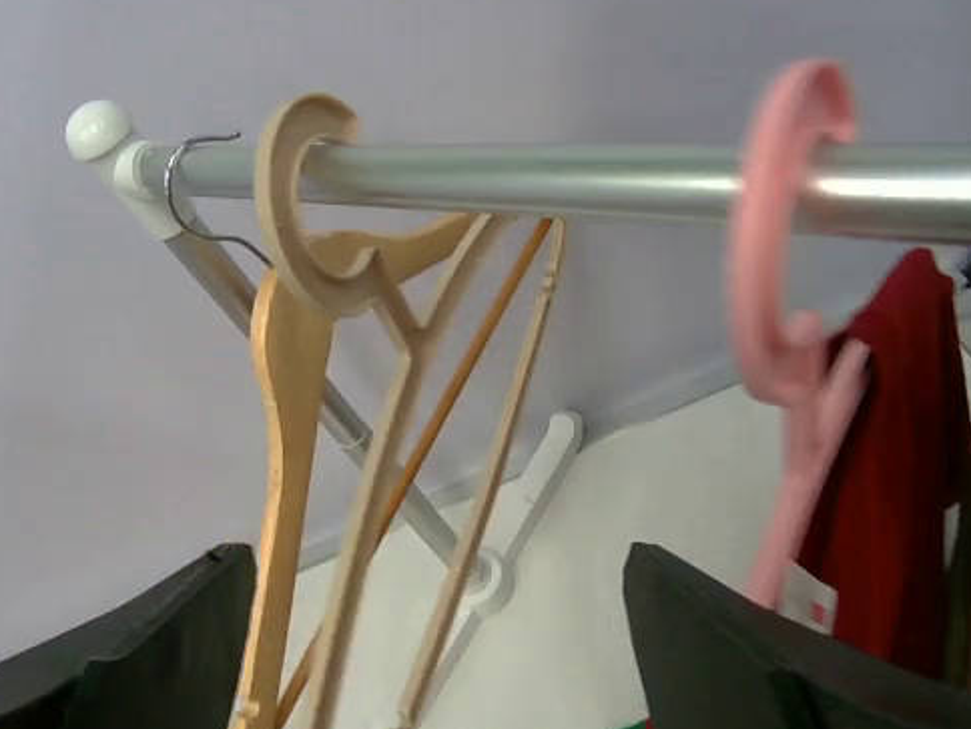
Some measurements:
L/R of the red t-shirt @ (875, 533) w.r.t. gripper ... right
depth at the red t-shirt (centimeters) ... 28
